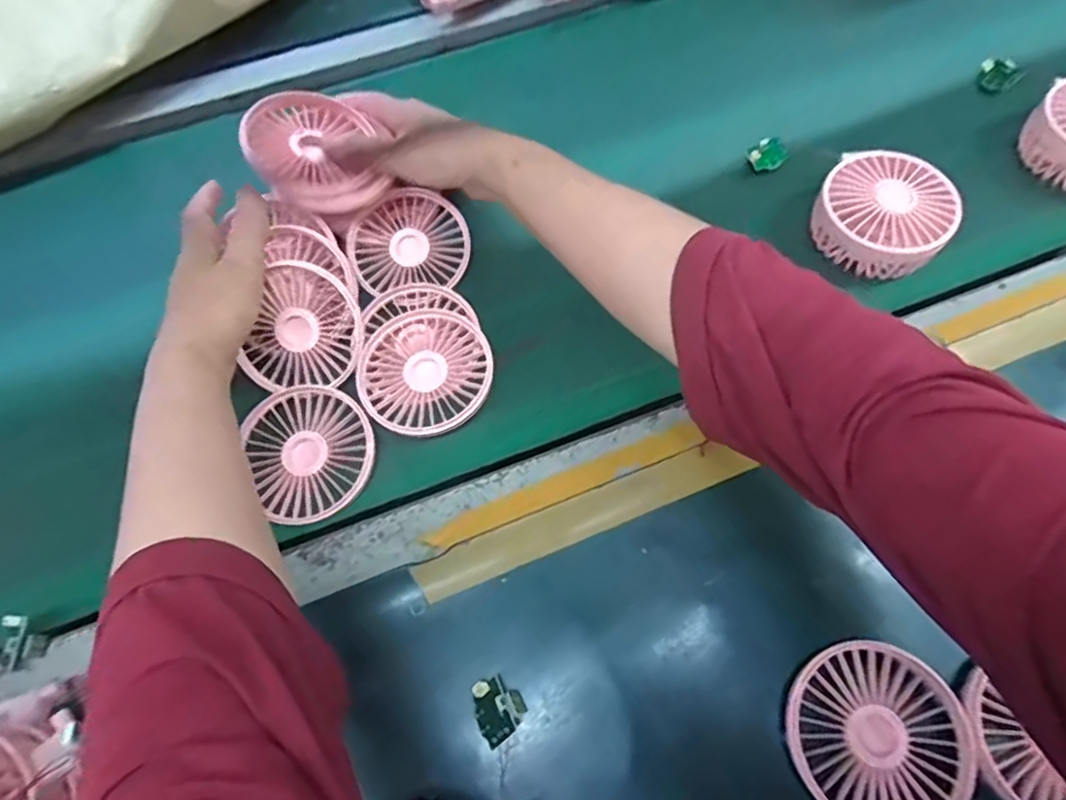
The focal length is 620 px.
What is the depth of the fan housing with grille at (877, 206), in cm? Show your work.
Opposite edges: (810, 216), (962, 216)
True span ≈ 10.7 cm
Span in the image = 962 - 810 = 152 px
Distance from the camera = focal length × true span / span in the image = 620 × 10.7 / 152 = 43.6 cm
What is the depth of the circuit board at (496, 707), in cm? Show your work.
Opposite edges: (480, 679), (513, 733)
True span ≈ 3.3 cm
Span in the image = √((513 - 480)² + (733 - 679)²) = 63 px
Distance from the camera = focal length × true span / span in the image = 620 × 3.3 / 63 = 32.5 cm
